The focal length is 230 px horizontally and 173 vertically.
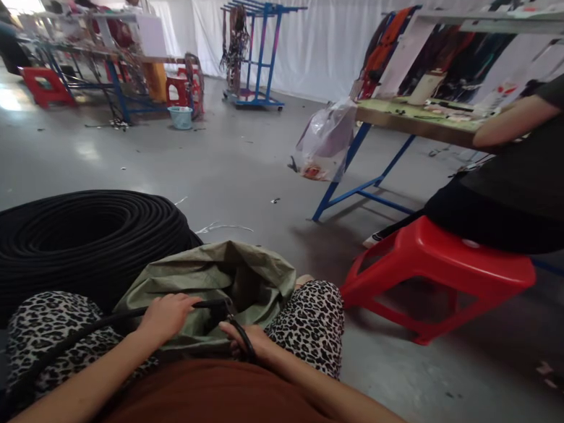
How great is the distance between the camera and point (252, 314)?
0.670 meters

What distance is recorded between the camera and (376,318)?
3.124ft

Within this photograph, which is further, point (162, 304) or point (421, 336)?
point (421, 336)

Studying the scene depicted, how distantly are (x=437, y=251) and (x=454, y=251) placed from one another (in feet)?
0.184

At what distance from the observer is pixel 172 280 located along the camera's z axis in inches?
24.69

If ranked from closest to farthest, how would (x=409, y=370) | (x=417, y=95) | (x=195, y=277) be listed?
(x=195, y=277) → (x=409, y=370) → (x=417, y=95)

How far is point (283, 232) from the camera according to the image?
4.245 ft

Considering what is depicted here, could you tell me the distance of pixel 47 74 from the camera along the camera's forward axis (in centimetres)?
278.8

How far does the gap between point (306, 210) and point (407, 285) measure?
794 mm

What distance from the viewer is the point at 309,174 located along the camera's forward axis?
117.0cm

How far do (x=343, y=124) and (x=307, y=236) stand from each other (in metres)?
0.738

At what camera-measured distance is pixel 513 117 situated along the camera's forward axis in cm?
59.1

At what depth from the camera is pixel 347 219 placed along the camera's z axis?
60.69 inches

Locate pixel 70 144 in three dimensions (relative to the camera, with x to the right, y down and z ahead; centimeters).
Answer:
(-184.7, -78.3, 184.2)

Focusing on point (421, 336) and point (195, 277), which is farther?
point (421, 336)

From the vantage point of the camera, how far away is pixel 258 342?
37.2cm

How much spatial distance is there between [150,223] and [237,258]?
0.366 m

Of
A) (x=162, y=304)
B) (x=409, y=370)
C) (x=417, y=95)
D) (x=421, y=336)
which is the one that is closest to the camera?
(x=162, y=304)

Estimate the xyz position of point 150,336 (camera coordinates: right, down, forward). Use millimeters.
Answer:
(-203, 258, 311)

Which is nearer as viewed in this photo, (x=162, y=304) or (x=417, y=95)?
(x=162, y=304)

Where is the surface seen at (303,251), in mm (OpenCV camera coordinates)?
(105, 283, 1194)

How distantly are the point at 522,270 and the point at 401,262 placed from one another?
292 mm

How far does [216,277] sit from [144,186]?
3.770 feet
